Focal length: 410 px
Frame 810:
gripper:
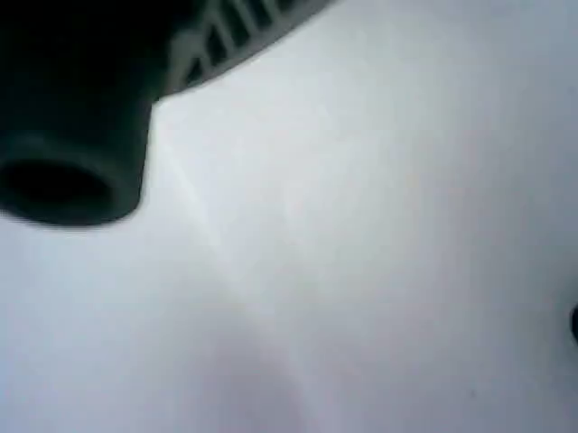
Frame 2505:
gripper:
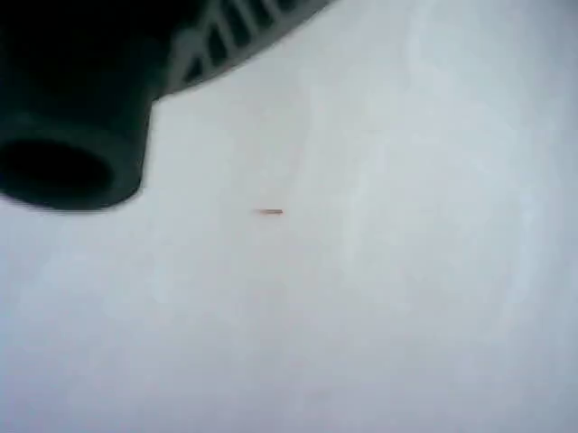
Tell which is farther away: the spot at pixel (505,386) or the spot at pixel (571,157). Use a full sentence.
Given the spot at pixel (505,386) and the spot at pixel (571,157), the farther one from the lens is the spot at pixel (505,386).
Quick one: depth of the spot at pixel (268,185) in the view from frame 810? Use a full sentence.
The spot at pixel (268,185) in the view from frame 810 lies at roughly 20.9 cm from the camera.
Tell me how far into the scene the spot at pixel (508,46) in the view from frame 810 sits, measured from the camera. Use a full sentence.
The camera's distance to the spot at pixel (508,46) in the view from frame 810 comes out to 18.0 cm.
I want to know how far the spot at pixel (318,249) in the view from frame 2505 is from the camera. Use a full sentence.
Measured from the camera, the spot at pixel (318,249) in the view from frame 2505 is 24.7 cm away.
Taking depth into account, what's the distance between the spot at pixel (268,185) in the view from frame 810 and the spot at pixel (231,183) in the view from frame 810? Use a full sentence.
distance from the spot at pixel (268,185) in the view from frame 810 to the spot at pixel (231,183) in the view from frame 810 is roughly 1.9 cm
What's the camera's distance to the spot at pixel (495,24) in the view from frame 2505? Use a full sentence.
The spot at pixel (495,24) in the view from frame 2505 lies at roughly 20.6 cm from the camera.
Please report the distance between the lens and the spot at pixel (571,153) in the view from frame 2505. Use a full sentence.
The distance from the camera to the spot at pixel (571,153) in the view from frame 2505 is 22.1 cm.
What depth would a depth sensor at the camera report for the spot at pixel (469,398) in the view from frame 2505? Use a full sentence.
The spot at pixel (469,398) in the view from frame 2505 has a depth from the camera of 26.6 cm.
